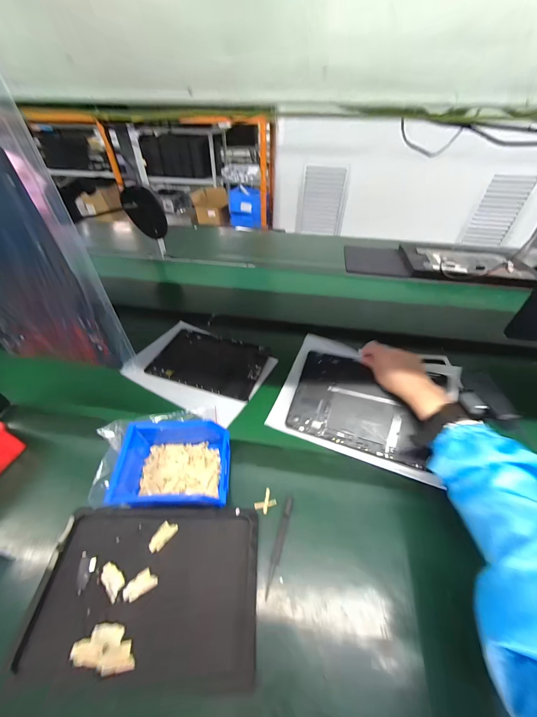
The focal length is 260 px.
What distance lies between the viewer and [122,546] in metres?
0.339

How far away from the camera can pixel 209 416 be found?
473 mm

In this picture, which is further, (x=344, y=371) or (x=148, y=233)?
(x=148, y=233)

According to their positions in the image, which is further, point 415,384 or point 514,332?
point 514,332

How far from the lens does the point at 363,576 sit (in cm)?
32.1

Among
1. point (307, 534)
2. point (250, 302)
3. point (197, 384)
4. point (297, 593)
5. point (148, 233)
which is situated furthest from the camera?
point (250, 302)

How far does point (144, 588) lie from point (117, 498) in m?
0.106

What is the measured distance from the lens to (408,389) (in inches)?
15.65

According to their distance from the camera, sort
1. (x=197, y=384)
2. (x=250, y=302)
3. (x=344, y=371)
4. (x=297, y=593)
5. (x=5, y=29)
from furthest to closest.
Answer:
(x=250, y=302) → (x=197, y=384) → (x=344, y=371) → (x=297, y=593) → (x=5, y=29)

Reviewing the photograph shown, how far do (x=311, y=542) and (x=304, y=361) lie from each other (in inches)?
11.45

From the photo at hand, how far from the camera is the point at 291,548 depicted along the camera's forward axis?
1.121 ft

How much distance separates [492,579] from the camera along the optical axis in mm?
230

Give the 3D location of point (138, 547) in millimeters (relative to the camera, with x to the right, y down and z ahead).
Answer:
(-165, 239, 334)

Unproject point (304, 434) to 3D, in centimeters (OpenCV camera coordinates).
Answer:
(6.1, 13.1, 45.1)

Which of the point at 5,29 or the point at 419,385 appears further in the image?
the point at 419,385

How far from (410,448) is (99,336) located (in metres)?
0.458

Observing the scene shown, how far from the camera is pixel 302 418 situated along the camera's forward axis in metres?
0.468

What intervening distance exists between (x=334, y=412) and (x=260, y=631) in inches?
11.53

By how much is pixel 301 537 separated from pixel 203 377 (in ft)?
1.118

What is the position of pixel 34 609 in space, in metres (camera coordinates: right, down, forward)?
(-0.260, 0.279, 0.293)

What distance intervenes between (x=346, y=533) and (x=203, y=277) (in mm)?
1214

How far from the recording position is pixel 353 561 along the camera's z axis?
1.082 ft

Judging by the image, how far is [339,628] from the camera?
29.1cm
